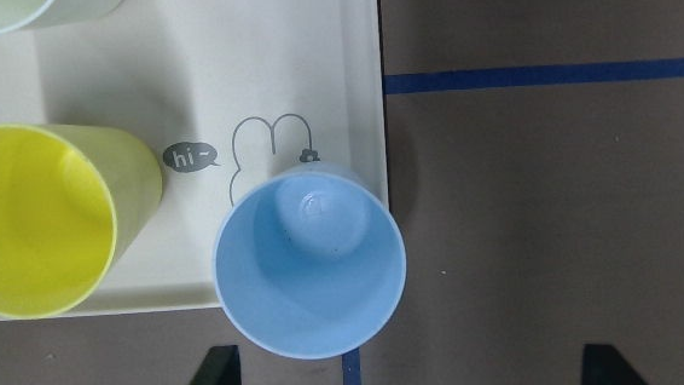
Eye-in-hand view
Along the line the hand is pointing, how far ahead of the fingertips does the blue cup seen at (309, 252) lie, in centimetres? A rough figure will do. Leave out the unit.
14
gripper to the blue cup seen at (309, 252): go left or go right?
left
